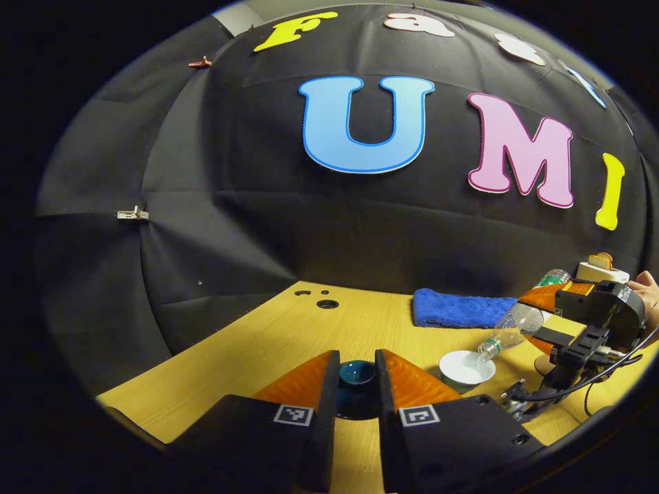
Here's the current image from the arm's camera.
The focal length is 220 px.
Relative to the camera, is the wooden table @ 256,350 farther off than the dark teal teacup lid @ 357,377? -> Yep.
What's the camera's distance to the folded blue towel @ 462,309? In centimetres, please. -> Close to 42.7 cm.
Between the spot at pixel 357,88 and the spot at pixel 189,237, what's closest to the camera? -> The spot at pixel 357,88 is the nearer one.
